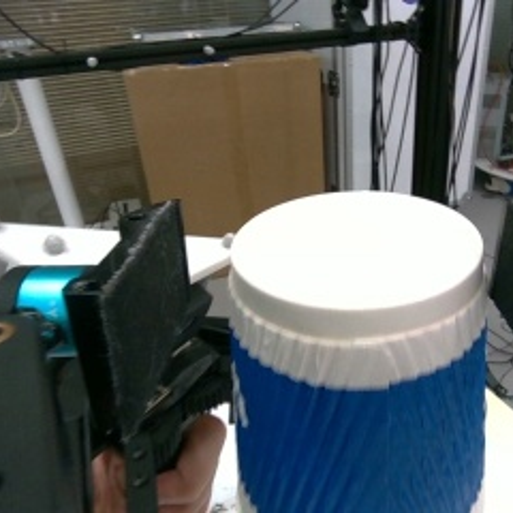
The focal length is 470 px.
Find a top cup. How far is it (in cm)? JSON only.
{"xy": [353, 353], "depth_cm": 7.3}
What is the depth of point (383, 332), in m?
0.07
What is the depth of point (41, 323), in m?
0.08
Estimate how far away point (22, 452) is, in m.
0.05
